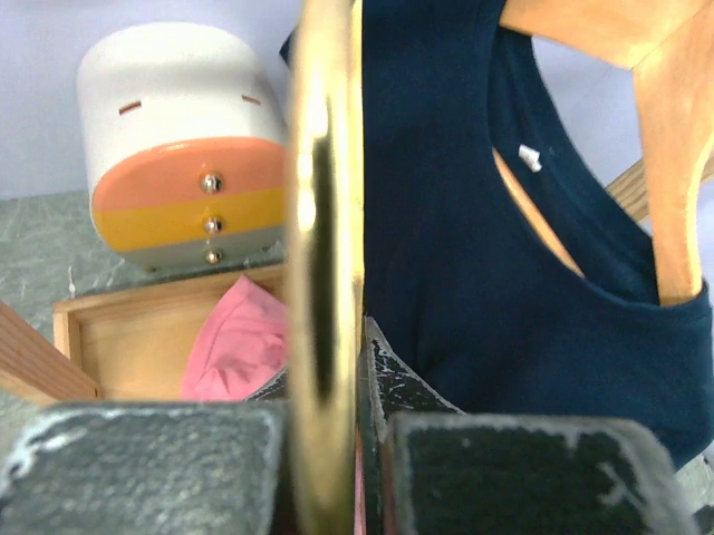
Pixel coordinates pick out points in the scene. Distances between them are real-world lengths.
1. How far do you reckon the point at [548, 225] is from the point at [674, 441]?
About 164 millimeters
2. Given the point at [674, 441] and the point at [201, 19], return the one farther from the camera.
The point at [201, 19]
3. What is the Euclidean distance between the point at [239, 354] and the point at [201, 19]?
About 392 millimeters
4. Checking: how far is the point at [57, 287] from the point at [589, 73]?
About 879 millimeters
